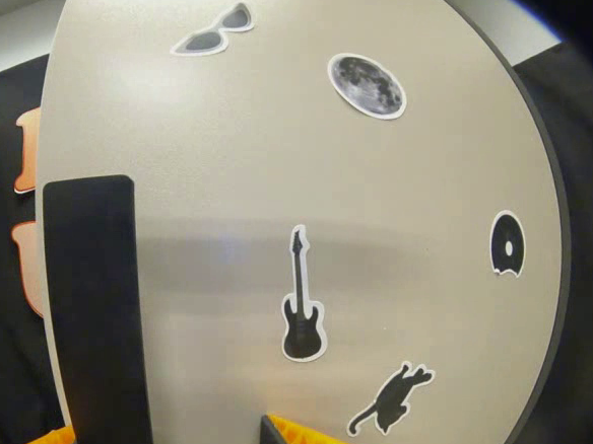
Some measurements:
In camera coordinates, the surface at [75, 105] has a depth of 12.9cm.
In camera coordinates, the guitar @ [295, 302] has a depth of 14.3cm.
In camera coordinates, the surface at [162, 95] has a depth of 14.2cm.
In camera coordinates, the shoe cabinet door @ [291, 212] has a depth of 14.9cm.
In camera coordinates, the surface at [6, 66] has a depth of 68.8cm.
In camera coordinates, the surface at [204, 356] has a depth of 12.8cm.
